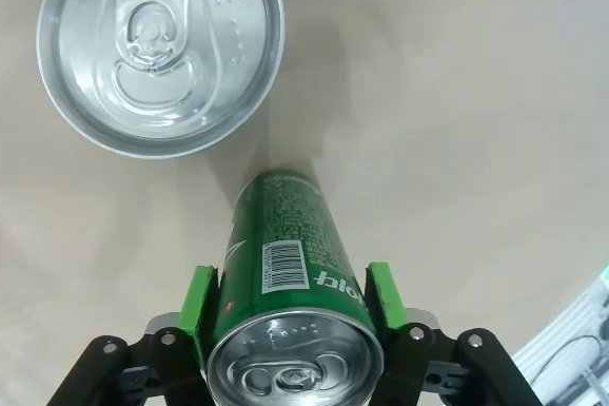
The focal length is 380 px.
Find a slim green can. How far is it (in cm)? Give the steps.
Location: (289, 270)
Opposite edges: (220, 293), (360, 293)
Size in pixels = 360 - 220 = 140 px
True size ~ 4.4 cm
Depth = focal length * true size / size in pixels = 380 * 4.4 / 140 = 11.9 cm
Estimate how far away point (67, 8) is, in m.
0.06
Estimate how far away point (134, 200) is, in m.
0.22
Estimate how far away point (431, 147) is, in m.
0.21
